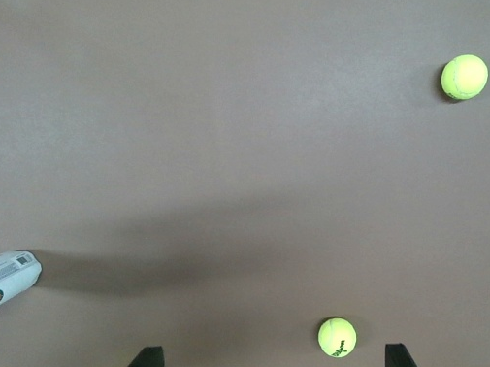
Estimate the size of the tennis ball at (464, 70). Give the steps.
Real span: about 6.5 cm
Edge pixels: (464, 54), (464, 99)
Span in pixels = 99 - 54 = 45 px
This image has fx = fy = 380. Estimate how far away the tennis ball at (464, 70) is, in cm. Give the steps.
Depth = focal length * real span / span in pixels = 380 * 6.5 / 45 = 54.9 cm
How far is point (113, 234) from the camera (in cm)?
68.0
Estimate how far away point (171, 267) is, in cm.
69.2
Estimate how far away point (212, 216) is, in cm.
67.0
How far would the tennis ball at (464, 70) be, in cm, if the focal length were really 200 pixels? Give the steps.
Depth = focal length * real span / span in pixels = 200 * 6.5 / 45 = 28.9 cm
